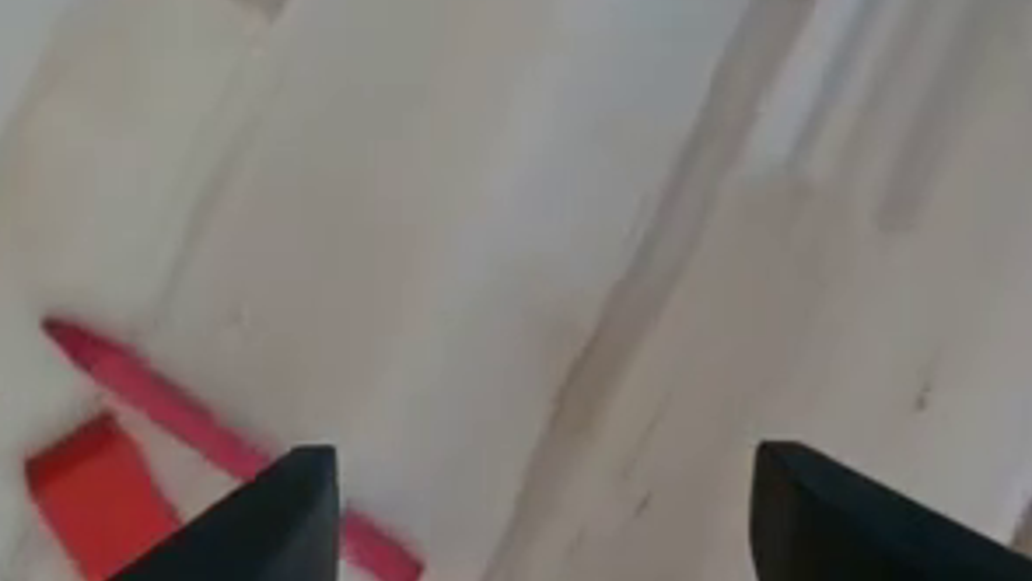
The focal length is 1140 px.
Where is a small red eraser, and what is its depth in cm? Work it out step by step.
Pixel: (99, 502)
Opposite edges: (50, 530), (145, 470)
Apparent span = √((145 − 50)² + (530 − 470)²) = 112 px
Physical span ≈ 2.2 cm
Distance from the camera = focal length × physical span ÷ apparent span = 1140 × 2.2 ÷ 112 = 22.4 cm
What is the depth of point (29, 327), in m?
0.218
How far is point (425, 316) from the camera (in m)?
0.222
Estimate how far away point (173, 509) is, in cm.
22.0
